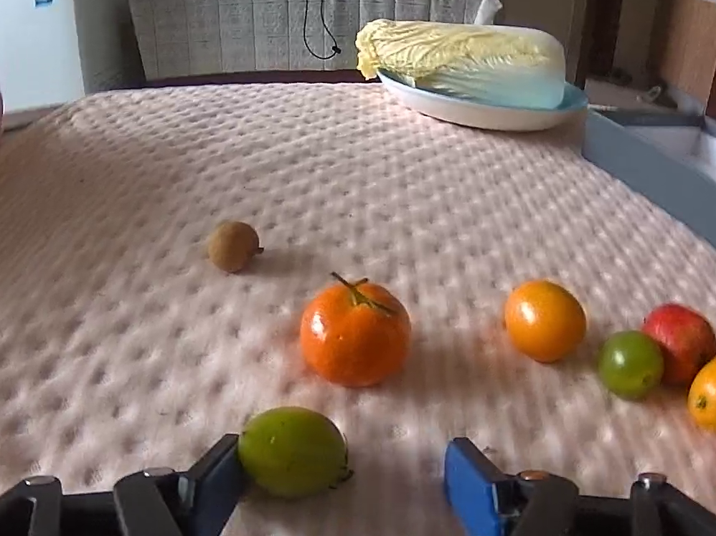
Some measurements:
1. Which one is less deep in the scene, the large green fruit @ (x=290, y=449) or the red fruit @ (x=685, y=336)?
the large green fruit
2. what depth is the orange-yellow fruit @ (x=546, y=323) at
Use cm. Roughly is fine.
20 centimeters
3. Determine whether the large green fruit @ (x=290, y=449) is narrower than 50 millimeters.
yes
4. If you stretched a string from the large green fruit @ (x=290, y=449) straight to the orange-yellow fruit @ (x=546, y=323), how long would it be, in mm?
112 millimeters
